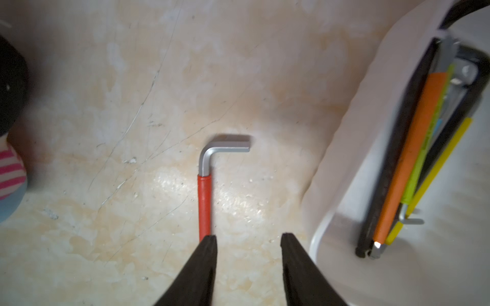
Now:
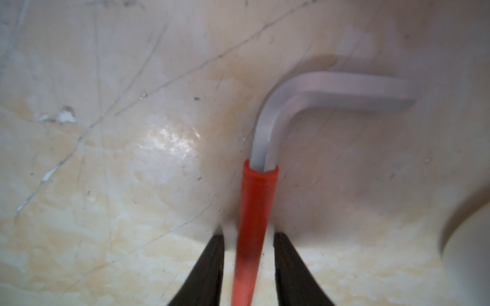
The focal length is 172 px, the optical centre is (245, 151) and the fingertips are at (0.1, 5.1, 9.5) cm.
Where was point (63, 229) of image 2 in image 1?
[118, 214]
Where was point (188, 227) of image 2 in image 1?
[177, 210]
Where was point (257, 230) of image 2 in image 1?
[205, 207]
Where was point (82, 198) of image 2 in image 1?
[131, 196]
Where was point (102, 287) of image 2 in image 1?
[130, 255]
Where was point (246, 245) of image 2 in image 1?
[202, 218]
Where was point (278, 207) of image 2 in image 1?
[217, 196]
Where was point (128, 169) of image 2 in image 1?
[153, 181]
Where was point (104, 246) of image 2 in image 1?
[135, 224]
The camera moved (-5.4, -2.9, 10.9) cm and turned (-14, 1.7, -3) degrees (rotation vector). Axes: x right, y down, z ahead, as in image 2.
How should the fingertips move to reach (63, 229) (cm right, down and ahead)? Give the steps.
Match in image 1: (118, 214)
Lens distortion: small
With the camera's turn undone = (118, 214) rotated by (14, -1.7, 3) degrees = (115, 164)
Shift in y = 164 − 229 = -65 px
Pixels from centre = 164 − 151 = 13 px
Depth = (focal length × move down − pixels from centre × move ahead) ÷ shift = (172 × (-2.9) − 13 × 10.9) ÷ (-65) = (-498.8 − 141.7) ÷ (-65) = -640.5 ÷ (-65) = 9.9 cm
Right of the camera ≈ -10.5 cm
Down from the camera ≈ 4.2 cm
Offset = (right, down, depth) − fingertips = (-10.5, 4.2, 9.9) − (0.1, 5.1, 9.5) = (-10.6, -0.9, 0.4) cm
Would closing now pinch that exact spot? no
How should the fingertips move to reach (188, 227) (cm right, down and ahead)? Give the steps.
Match in image 1: (177, 210)
Lens distortion: small
With the camera's turn undone = (177, 210) rotated by (14, -1.7, 3) degrees = (173, 163)
Shift in y = 163 − 227 = -64 px
Pixels from centre = 163 − 151 = 12 px
Depth = (focal length × move down − pixels from centre × move ahead) ÷ shift = (172 × (-2.9) − 12 × 10.9) ÷ (-64) = (-498.8 − 130.8) ÷ (-64) = -629.6 ÷ (-64) = 9.8 cm
Right of the camera ≈ -3.2 cm
Down from the camera ≈ 4.1 cm
Offset = (right, down, depth) − fingertips = (-3.2, 4.1, 9.8) − (0.1, 5.1, 9.5) = (-3.3, -1.0, 0.3) cm
Would closing now pinch that exact spot? maybe
